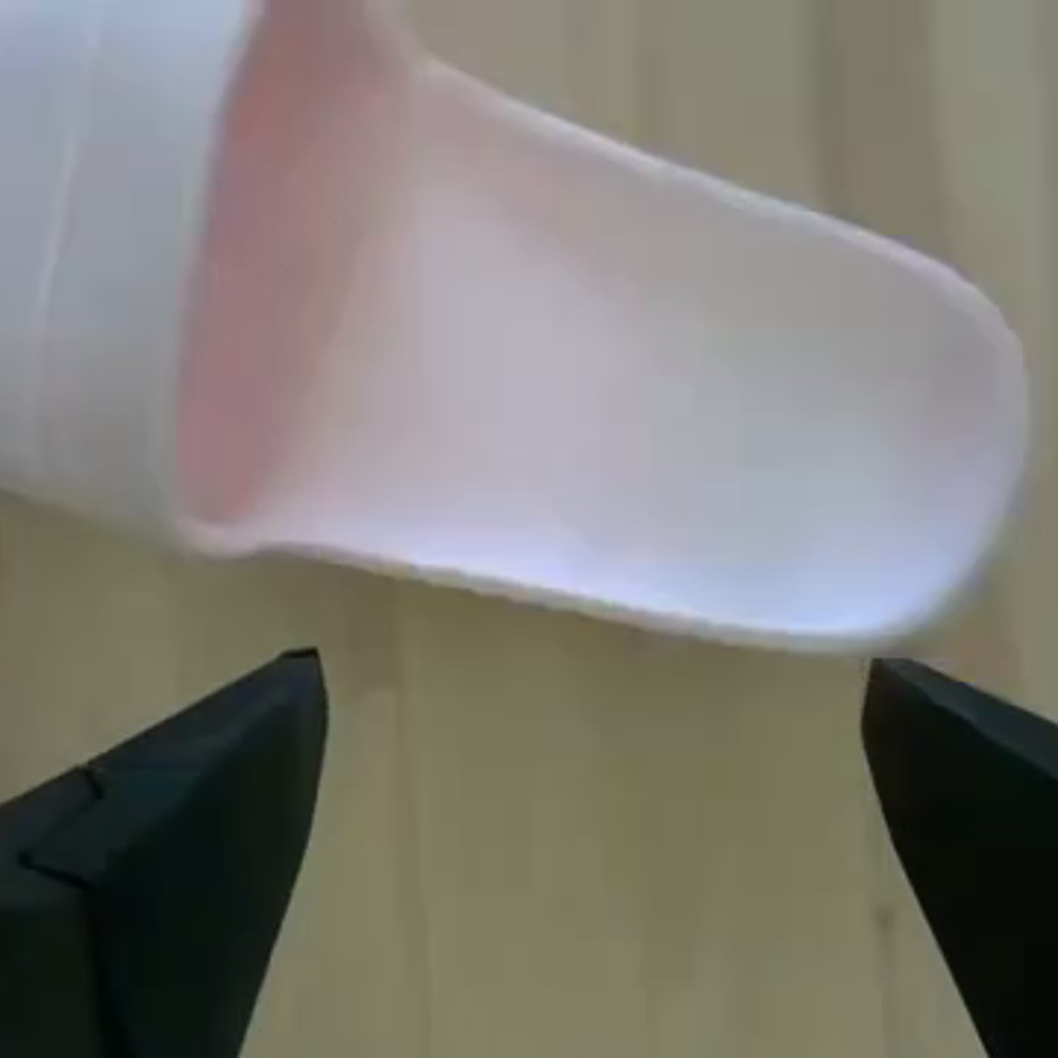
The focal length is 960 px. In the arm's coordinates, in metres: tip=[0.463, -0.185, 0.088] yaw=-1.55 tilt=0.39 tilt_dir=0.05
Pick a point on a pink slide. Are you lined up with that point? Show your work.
Pink slide: pixel (659, 442)
Going straight down, the gripper lands at: (570, 650)
Gap right in the image ≈ 0.018 m
Gap up in the image ≈ 0.042 m
Image right, in the arm's axes = (cos(yaw), sin(yaw)) = (cos(-1.55), sin(-1.55)) = (0.021, -1.000)
Image up, in the arm's axes = (-sin(yaw), cos(yaw)) = (1.000, 0.021)
Move = gap right × image right + gap up × image up = 0.018 × (0.021, -1.000) + 0.042 × (1.000, 0.021) = (0.042, -0.017) m
Target = tip + move = (0.463, -0.185) + (0.042, -0.017) = (0.505, -0.202) m
Length of the move = √(0.042² + (-0.017)²) = 0.045 m
Lined up (within 0.02 m)? 0.045 ≥ 0.02, so no
